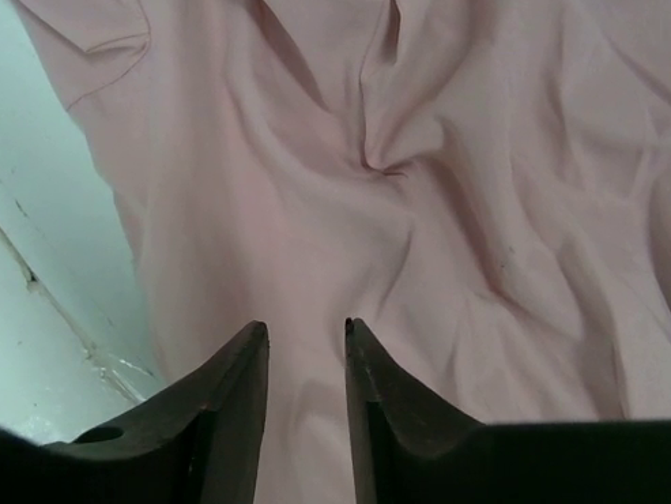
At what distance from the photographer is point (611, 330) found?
0.254m

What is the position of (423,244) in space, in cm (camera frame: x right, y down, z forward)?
(4.3, -0.4, 26.7)

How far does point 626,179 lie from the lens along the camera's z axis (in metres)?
0.253

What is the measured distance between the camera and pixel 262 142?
0.875 ft

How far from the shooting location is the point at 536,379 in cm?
26.8

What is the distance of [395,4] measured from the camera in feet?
0.733

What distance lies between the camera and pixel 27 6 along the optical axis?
0.240 metres

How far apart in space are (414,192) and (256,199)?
80mm

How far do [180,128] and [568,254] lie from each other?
0.194 metres

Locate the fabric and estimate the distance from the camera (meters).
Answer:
(459, 136), 0.230 meters

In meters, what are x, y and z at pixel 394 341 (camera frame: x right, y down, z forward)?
(0.030, 0.045, 0.273)

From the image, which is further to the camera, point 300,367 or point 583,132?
point 300,367

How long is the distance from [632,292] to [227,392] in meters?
0.231

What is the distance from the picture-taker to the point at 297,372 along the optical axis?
0.919ft

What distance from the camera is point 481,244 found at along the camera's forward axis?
0.804 ft

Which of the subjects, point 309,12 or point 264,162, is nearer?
point 309,12

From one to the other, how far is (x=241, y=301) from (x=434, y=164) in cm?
12.0

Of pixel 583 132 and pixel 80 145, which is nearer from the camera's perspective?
pixel 583 132
